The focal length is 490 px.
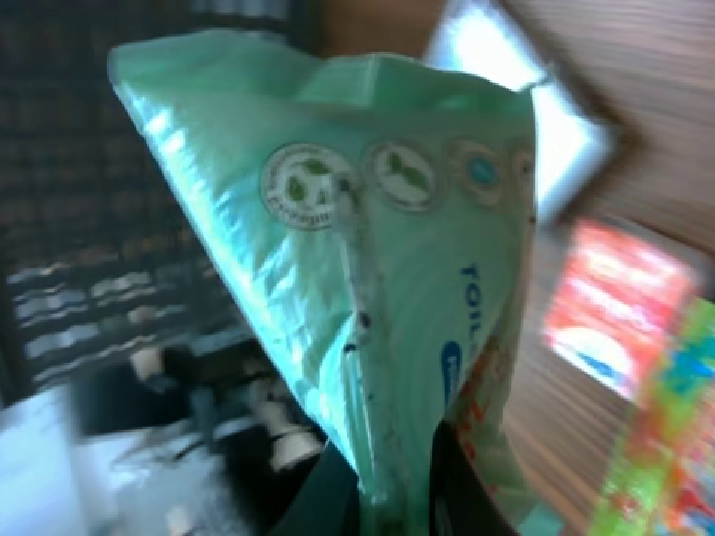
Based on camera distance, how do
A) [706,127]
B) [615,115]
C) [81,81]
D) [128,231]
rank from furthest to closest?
1. [128,231]
2. [81,81]
3. [615,115]
4. [706,127]

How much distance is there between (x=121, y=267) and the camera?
0.389 m

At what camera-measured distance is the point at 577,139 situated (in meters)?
0.208

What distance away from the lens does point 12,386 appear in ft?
1.216

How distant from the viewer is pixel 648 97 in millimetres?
206

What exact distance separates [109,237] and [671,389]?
0.372 metres

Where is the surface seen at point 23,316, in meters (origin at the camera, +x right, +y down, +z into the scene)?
(-0.232, 0.034, 0.356)

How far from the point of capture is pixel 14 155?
31.3 cm

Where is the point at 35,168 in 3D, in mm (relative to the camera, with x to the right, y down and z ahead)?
(-203, -63, 323)

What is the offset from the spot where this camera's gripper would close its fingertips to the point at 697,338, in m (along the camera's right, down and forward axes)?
(0.135, -0.005, 0.096)

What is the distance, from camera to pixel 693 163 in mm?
196

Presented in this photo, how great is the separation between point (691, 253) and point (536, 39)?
0.135 metres

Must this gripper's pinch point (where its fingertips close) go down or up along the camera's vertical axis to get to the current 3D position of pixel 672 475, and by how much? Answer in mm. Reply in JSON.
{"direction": "down", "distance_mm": 61}

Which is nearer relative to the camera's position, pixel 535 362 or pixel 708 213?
pixel 708 213

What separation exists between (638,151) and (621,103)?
0.024 meters

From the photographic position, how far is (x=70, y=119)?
324mm

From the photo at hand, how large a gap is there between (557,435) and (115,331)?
34.5cm

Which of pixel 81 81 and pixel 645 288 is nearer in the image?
pixel 645 288

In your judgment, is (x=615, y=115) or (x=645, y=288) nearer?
(x=645, y=288)

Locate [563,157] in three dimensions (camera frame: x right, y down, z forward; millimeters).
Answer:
(96, -52, 216)

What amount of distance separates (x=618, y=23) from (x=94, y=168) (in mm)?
331

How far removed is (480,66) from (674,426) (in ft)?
0.649

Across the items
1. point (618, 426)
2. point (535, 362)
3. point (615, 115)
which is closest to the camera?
point (615, 115)

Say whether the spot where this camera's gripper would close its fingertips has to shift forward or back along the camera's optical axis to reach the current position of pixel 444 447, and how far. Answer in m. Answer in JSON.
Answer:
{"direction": "back", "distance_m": 0.018}

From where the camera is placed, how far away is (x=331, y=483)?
0.222 feet

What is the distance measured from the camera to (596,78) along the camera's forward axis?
224 mm

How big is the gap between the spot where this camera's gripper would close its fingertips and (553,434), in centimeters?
23.4
